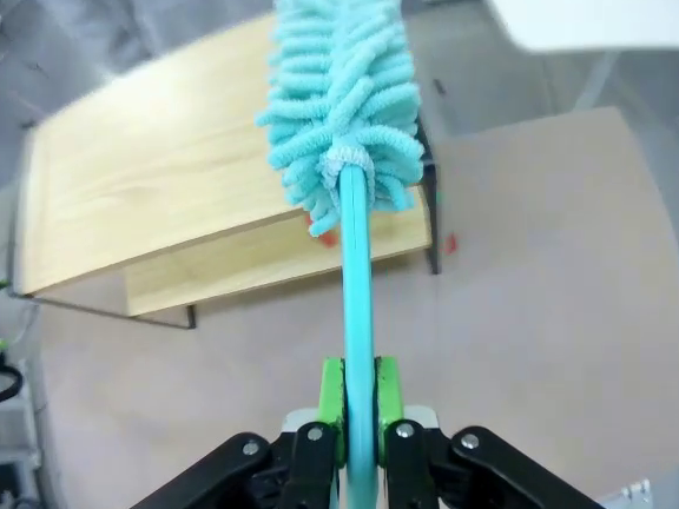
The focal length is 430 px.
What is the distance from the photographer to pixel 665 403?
483mm

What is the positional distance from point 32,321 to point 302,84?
2358 millimetres

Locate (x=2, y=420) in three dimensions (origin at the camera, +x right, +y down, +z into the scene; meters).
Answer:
(-1.900, 0.931, 1.731)

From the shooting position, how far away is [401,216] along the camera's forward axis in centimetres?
46.7

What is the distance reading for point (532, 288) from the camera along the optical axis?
0.57 meters

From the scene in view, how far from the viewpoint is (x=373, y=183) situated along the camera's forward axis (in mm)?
155

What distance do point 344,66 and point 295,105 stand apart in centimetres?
2.5

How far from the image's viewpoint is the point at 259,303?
2.140 ft

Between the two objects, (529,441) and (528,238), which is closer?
(529,441)

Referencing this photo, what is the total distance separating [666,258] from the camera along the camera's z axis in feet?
1.74

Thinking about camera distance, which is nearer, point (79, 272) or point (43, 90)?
point (79, 272)

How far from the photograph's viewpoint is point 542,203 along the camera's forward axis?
0.59 metres

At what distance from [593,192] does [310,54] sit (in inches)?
22.77

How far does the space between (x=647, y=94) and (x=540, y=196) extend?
4.977 ft

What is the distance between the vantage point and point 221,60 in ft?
1.18

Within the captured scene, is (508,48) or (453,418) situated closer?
(453,418)

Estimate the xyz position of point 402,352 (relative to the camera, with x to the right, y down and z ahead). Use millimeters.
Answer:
(90, 140, 591)
